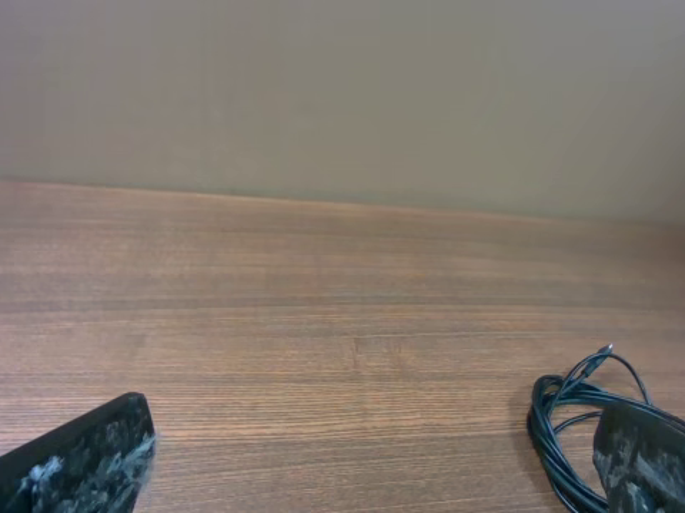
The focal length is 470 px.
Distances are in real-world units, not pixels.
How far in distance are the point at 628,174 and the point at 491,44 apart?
0.301 metres

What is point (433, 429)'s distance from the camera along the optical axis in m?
0.313

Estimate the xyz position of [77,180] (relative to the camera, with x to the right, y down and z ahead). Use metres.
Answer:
(-0.325, -0.094, 0.597)

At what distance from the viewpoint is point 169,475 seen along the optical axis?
270 millimetres

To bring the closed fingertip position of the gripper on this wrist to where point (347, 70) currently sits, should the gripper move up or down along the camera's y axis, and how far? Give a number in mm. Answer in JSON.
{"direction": "up", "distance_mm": 259}

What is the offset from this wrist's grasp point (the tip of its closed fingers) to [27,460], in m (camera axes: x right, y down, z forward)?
(-0.051, -0.005, -0.027)

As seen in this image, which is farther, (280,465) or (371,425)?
(371,425)

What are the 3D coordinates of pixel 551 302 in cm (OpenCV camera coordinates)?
(22.0, 4.9, 46.8)

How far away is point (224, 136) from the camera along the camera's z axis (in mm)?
586

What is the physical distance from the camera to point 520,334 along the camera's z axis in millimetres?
416

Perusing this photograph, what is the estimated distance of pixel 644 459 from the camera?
0.245ft

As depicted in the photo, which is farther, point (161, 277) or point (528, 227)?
point (528, 227)

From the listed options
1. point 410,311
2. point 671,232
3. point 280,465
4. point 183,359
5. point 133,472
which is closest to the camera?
point 133,472

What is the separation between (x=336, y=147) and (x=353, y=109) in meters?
0.054

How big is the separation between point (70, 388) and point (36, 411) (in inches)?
0.90

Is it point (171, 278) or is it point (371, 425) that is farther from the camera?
point (171, 278)

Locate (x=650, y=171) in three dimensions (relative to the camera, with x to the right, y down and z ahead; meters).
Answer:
(0.466, -0.129, 0.661)

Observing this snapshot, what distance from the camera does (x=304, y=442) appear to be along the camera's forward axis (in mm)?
296

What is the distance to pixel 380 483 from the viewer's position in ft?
0.902

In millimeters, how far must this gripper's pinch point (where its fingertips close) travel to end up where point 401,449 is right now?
224

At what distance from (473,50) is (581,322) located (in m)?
0.350

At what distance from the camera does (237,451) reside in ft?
0.941

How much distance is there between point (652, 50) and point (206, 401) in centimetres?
67.2

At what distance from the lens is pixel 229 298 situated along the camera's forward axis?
1.380ft

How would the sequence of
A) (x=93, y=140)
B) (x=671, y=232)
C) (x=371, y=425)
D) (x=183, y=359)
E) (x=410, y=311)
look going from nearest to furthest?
(x=371, y=425), (x=183, y=359), (x=410, y=311), (x=93, y=140), (x=671, y=232)

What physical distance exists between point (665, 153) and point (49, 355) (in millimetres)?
786

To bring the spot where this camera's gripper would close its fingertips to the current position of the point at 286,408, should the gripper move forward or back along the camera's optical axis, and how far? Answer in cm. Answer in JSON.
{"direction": "forward", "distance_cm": 22.4}
